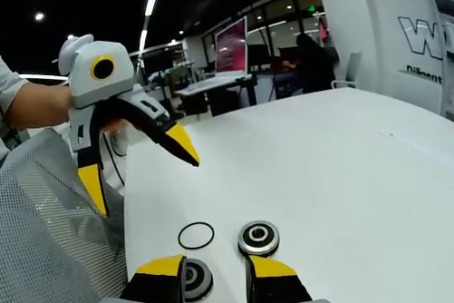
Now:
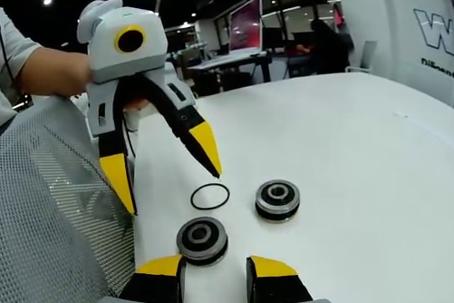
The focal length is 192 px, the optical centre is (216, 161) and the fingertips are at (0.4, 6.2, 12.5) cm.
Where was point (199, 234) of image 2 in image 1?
[188, 275]
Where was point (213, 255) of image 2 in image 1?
[200, 294]
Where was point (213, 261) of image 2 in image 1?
[201, 298]
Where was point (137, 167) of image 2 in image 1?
[127, 195]
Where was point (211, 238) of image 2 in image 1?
[197, 278]
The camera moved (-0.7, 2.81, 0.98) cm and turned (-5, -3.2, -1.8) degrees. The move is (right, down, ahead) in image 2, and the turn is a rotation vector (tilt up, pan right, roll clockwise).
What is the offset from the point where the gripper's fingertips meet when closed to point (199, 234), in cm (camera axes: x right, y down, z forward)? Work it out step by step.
Match in image 1: (188, 275)
Lens distortion: too large to triangulate
Depth ≈ 14.7 cm
Right of the camera ≈ -1.3 cm
Down from the camera ≈ 5.9 cm
From the fingertips = (right, down, depth) - fingertips = (-1.3, 5.9, 14.7) - (0.4, 6.2, 12.5) = (-1.7, -0.3, 2.2) cm
Between the fingers? no
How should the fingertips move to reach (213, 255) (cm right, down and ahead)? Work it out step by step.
Match in image 1: (200, 294)
Lens distortion: too large to triangulate
Depth ≈ 13.2 cm
Right of the camera ≈ -0.3 cm
Down from the camera ≈ 7.1 cm
From the fingertips = (right, down, depth) - fingertips = (-0.3, 7.1, 13.2) - (0.4, 6.2, 12.5) = (-0.7, 0.9, 0.7) cm
Between the fingers? maybe
